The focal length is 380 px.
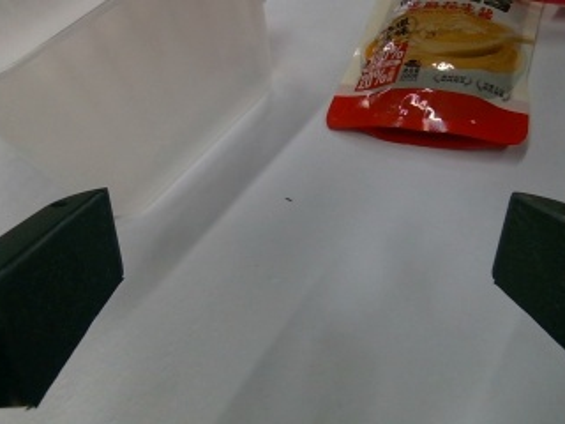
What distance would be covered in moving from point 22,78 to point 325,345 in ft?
0.454

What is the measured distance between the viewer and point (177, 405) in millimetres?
142

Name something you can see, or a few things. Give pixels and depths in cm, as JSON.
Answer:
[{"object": "red-and-yellow packet", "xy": [445, 75], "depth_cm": 18.2}, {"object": "container", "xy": [99, 80], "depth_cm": 14.1}]

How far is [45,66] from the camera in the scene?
12.5 cm

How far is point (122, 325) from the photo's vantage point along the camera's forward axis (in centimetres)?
16.5

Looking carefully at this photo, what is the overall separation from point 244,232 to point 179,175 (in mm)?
53

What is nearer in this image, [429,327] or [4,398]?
[4,398]

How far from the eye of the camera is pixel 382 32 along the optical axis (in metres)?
0.221

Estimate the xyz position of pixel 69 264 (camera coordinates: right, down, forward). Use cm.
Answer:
(-4.1, 1.0, 7.3)

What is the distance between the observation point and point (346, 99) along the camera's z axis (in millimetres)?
203

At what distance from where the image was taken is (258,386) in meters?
0.140

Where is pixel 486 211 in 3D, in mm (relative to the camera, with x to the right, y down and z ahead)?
(85, 0, 160)

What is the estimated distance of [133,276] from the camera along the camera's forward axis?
0.583 feet

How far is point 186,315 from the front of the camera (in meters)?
0.161

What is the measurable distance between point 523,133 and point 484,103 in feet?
0.070

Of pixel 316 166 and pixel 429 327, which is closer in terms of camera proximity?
pixel 429 327

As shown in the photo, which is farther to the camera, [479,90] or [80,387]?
[479,90]

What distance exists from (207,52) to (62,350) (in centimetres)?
14.4
